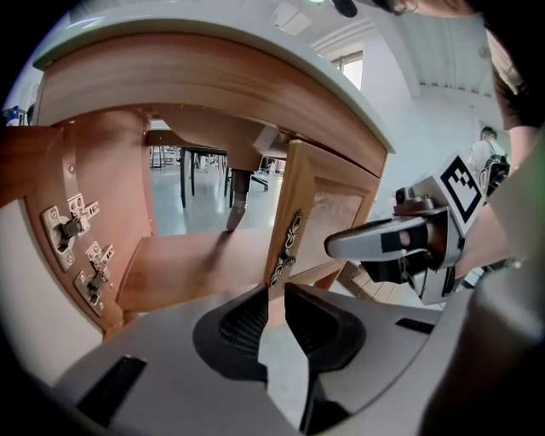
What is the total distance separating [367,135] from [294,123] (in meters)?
0.168

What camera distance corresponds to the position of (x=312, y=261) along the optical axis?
0.260 meters

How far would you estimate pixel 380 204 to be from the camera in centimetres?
154.8

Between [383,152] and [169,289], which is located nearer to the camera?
[169,289]

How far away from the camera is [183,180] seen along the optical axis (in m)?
0.711

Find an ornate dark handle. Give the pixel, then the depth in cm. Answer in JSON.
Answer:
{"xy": [284, 251], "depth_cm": 18.8}

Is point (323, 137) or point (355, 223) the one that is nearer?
point (323, 137)

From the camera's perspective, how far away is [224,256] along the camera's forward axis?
0.302 metres

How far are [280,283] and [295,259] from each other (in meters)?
0.057

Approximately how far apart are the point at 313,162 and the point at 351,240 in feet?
0.322

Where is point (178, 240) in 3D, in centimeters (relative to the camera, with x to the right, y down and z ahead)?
(-26.6, 5.6, 31.2)

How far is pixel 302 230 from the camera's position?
0.627ft

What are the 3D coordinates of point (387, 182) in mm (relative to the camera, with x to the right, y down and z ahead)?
(2075, -692, 1841)

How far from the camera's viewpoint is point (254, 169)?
264mm

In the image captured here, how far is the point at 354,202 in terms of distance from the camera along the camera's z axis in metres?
0.249

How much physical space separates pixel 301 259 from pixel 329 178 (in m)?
0.148

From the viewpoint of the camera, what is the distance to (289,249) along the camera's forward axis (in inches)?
7.50

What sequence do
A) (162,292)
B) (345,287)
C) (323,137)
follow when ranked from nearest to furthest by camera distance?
(323,137)
(162,292)
(345,287)
